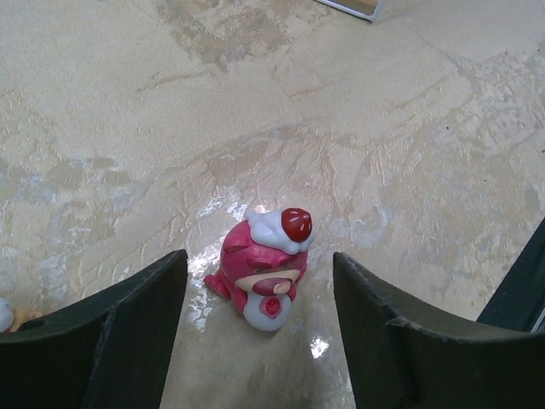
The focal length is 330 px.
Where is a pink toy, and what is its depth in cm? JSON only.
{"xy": [264, 256], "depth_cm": 12.5}
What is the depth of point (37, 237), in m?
0.161
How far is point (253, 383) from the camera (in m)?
0.156
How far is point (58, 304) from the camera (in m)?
0.153
